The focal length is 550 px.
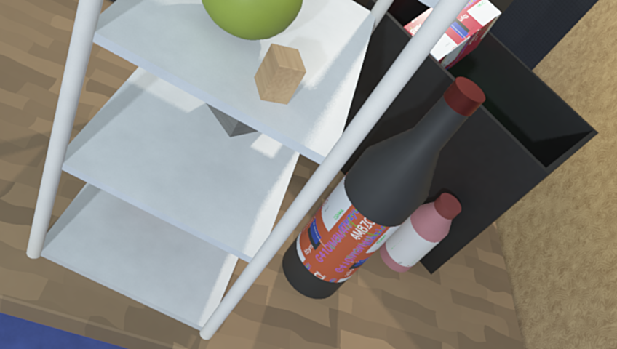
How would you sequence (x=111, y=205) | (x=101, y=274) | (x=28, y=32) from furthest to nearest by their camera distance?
1. (x=28, y=32)
2. (x=111, y=205)
3. (x=101, y=274)

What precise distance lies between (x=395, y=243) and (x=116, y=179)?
1.252ft

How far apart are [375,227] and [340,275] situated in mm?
89

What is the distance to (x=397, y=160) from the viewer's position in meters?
0.503

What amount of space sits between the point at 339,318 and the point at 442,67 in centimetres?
31.8

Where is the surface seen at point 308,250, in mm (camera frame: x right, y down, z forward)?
(0, 82, 599)

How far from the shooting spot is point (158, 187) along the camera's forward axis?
1.510ft

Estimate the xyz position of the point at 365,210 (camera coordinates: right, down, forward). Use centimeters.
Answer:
(5.5, 3.4, 53.0)

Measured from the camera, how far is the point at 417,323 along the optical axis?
0.684m

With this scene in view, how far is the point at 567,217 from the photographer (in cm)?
100.3

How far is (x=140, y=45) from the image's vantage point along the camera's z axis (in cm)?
36.0

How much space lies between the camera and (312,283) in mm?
616

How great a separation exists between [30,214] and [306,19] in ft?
1.079

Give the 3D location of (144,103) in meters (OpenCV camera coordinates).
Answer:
(-0.152, -0.066, 0.514)

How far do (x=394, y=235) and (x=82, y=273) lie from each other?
1.230 feet

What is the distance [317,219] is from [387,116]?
206 millimetres

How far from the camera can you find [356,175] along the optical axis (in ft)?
1.746

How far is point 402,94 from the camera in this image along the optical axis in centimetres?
69.9

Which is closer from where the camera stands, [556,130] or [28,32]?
[28,32]

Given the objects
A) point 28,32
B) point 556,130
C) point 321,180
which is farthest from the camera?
point 556,130

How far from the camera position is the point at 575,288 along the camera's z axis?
3.031 ft

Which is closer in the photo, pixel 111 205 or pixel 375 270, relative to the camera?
pixel 111 205
